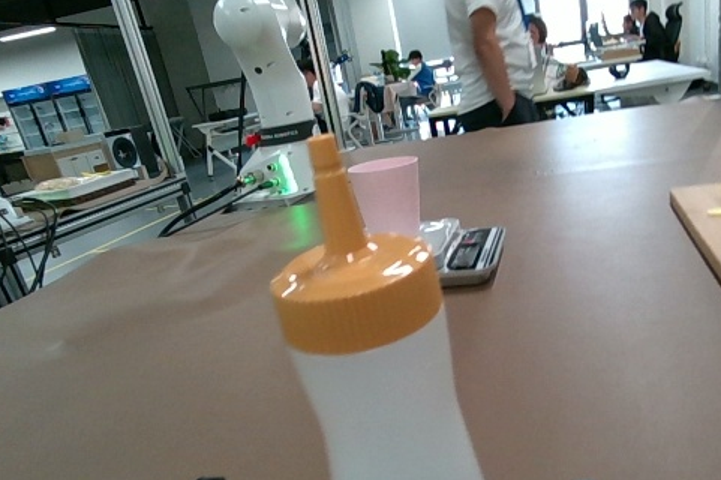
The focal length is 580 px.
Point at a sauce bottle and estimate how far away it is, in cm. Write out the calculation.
Pixel: (385, 444)
Endpoints: (314, 410), (453, 376)
Span in the image = sqrt((453 - 314)^2 + (410 - 376)^2) = 143 px
True span ≈ 4.7 cm
Distance = focal length * true span / span in the image = 580 * 4.7 / 143 = 19.1 cm
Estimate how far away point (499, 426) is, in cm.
35.8
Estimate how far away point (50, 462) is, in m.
0.40
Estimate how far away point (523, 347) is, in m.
0.45
